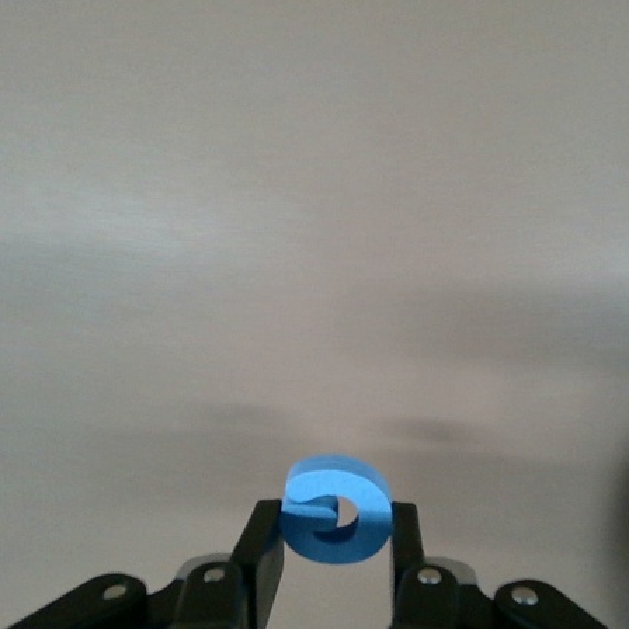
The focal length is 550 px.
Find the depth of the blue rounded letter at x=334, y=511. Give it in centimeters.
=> 14.7 cm
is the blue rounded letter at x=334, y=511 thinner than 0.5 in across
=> No
